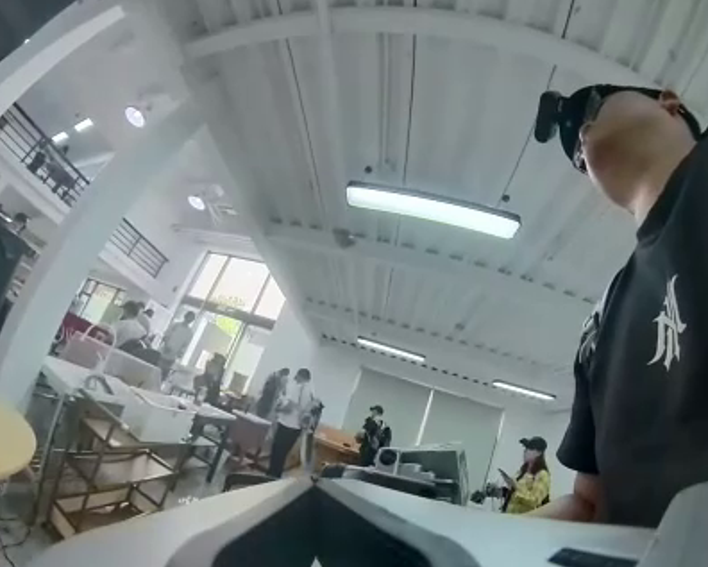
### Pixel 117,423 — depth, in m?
0.71

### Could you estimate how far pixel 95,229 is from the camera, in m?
1.03

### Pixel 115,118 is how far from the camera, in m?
4.42

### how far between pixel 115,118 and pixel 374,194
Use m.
6.74

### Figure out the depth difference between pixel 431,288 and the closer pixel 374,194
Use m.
1.34

